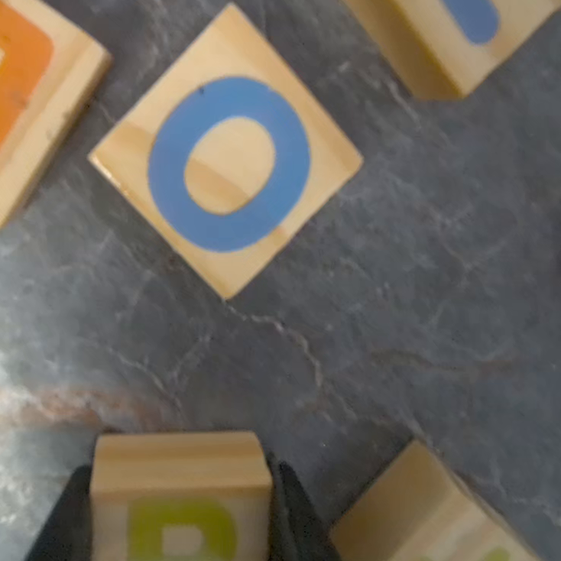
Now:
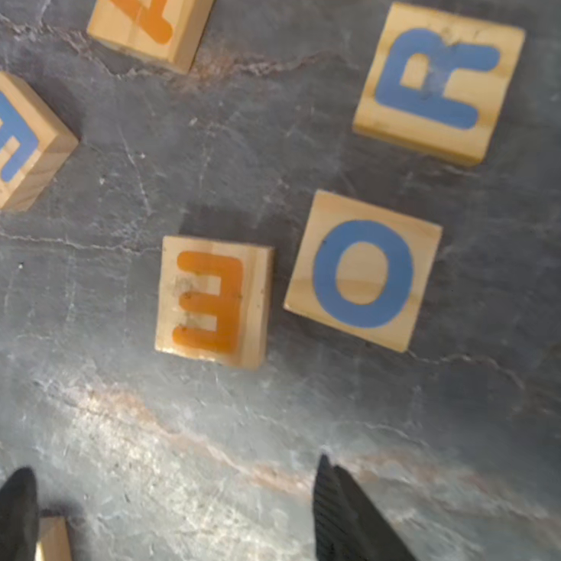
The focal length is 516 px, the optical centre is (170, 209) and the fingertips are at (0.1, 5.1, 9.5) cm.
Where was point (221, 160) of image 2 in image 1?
out of view
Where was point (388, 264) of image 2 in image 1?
[272, 172]
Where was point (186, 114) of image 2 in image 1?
out of view
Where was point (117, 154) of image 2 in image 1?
out of view
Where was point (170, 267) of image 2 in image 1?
out of view
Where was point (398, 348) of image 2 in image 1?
[221, 288]
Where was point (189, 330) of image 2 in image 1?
out of view
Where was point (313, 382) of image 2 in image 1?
[75, 276]
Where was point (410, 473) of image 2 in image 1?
[143, 431]
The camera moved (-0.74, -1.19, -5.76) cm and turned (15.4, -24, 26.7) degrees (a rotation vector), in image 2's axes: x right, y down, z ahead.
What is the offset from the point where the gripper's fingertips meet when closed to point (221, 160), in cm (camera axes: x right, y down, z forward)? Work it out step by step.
Same point in image 1: out of view, so can't triangulate
Estimated depth ≈ 14.9 cm
Right of the camera = (x − centre x) × depth ÷ focal length = (221 − 170) × 14.9 ÷ 516 = 1.5 cm
Down from the camera = (y − centre y) × depth ÷ focal length = (160 − 209) × 14.9 ÷ 516 = -1.4 cm
Offset = (right, down, depth) − fingertips = (1.5, -1.4, 14.9) − (0.1, 5.1, 9.5) = (1.4, -6.5, 5.4) cm
If I closed now, would that point be between the fingertips? no
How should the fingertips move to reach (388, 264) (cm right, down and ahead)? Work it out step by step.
Same point in image 1: (272, 172)
Lens distortion: small
With the camera's turn undone = (272, 172) rotated by (-15.4, 24, -26.7) degrees = (526, 207)
Disparity in x = 526 − 388 = 138 px
Pixels from centre = 526 − 170 = 356 px
Depth = (focal length × move right − pixels from centre × move ahead) ÷ disparity = (516 × (-0.74) − 356 × (-5.76)) ÷ 138 = (-381.84 − (-2050.56)) ÷ 138 = 1668.72 ÷ 138 = 12.1 cm
Right of the camera = (x − centre x) × depth ÷ focal length = (388 − 170) × 12.1 ÷ 516 = 5.1 cm
Down from the camera = (y − centre y) × depth ÷ focal length = (264 − 209) × 12.1 ÷ 516 = 1.3 cm
Offset = (right, down, depth) − fingertips = (5.1, 1.3, 12.1) − (0.1, 5.1, 9.5) = (5.0, -3.8, 2.6) cm
If I closed now, would that point be between the fingertips? no
